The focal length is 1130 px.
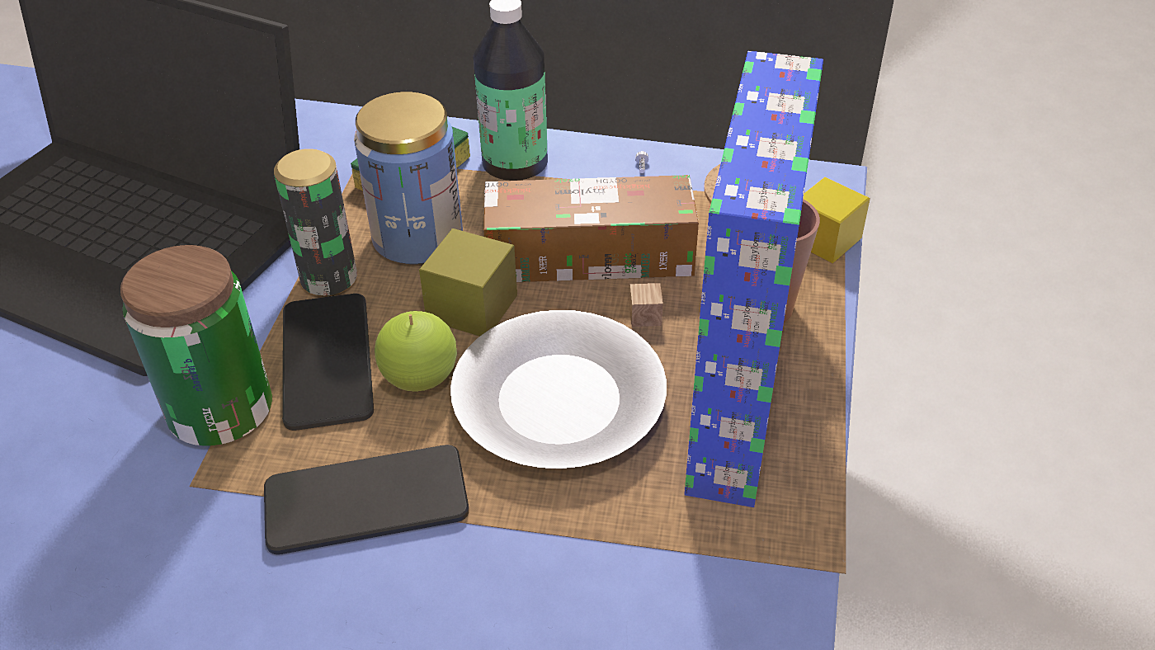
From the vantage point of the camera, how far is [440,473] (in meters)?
0.887

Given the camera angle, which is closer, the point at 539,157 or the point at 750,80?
the point at 750,80

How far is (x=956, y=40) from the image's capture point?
9.358ft

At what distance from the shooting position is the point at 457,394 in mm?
931

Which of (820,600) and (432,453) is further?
(432,453)

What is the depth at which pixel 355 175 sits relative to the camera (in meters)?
1.152

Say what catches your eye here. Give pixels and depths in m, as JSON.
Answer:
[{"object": "block", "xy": [836, 218], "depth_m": 1.042}, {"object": "bolt", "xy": [642, 160], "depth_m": 1.182}]

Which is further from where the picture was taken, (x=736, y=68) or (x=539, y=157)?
(x=736, y=68)

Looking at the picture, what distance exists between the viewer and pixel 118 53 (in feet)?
3.605

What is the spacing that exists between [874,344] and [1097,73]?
1.165 meters

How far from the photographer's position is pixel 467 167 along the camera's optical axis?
1193mm

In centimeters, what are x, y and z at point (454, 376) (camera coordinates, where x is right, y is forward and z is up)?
(-10.3, 94.4, -4.3)

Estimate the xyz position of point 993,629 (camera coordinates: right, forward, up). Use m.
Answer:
(0.607, 1.649, -0.445)

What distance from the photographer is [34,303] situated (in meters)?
1.030

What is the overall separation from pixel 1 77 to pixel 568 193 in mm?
747

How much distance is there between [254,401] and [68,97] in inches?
18.58

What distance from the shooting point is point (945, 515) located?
1.797 metres

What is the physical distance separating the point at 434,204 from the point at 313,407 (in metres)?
0.221
